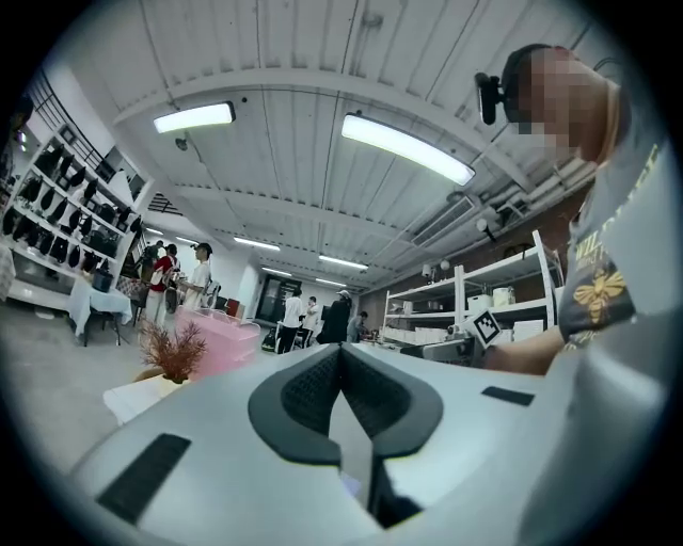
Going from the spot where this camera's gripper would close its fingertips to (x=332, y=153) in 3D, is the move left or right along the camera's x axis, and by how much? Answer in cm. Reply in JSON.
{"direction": "left", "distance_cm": 10.0}

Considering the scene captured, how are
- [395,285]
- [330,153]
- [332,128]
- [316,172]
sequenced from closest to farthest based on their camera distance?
[332,128] → [330,153] → [316,172] → [395,285]

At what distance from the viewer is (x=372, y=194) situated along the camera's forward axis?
212.9 cm

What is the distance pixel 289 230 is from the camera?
3.581 meters

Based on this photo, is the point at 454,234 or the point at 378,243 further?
the point at 378,243

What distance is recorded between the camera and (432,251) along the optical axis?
266.4cm

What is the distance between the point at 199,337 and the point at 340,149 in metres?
2.001

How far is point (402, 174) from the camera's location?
66.51 inches

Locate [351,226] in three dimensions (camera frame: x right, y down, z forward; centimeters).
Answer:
(18.7, -71.0, 264.3)

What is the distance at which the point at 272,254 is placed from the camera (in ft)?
15.352

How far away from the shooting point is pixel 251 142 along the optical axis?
150.8 centimetres

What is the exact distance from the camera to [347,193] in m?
2.203

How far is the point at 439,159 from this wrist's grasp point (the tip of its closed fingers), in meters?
1.580

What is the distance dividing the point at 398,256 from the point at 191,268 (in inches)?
258.89

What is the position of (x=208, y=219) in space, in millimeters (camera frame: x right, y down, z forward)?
(-3522, -1330, 3496)

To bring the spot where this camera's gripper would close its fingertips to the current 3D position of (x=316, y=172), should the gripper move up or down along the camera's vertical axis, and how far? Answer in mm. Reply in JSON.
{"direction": "up", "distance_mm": 1322}

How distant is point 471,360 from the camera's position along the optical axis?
0.216 m

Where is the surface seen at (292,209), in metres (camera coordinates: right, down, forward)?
(-0.793, -0.991, 2.538)

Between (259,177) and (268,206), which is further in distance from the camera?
(268,206)

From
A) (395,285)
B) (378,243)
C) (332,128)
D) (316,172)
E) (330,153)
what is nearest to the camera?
(332,128)

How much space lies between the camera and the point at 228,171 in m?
1.973

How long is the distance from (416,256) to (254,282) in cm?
490.8

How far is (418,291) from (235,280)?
497.4cm

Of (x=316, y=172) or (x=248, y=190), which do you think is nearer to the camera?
(x=316, y=172)

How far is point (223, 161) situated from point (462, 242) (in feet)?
12.648

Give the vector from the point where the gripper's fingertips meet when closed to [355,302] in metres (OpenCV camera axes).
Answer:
(0.577, 1.225, 5.900)

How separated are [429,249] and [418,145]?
1982mm
